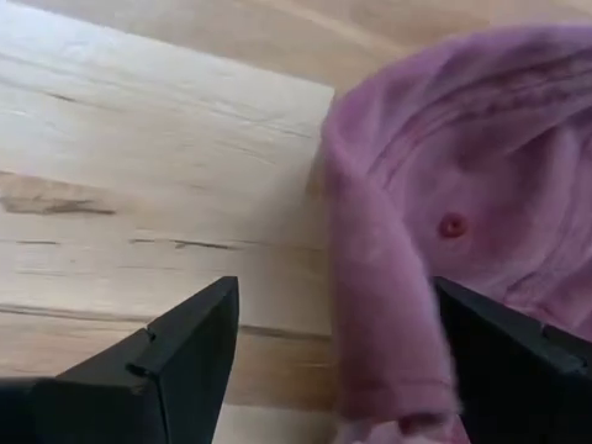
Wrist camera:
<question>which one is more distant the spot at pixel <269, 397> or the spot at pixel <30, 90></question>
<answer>The spot at pixel <269, 397>.</answer>
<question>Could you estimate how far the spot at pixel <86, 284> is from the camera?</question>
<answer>13.4cm.</answer>
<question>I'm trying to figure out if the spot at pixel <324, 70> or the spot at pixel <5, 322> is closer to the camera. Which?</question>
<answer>The spot at pixel <324, 70>.</answer>
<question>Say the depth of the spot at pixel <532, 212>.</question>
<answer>12.7cm.</answer>
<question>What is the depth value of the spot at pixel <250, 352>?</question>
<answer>15.4cm.</answer>
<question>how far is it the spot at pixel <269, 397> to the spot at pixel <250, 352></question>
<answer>2.7cm.</answer>
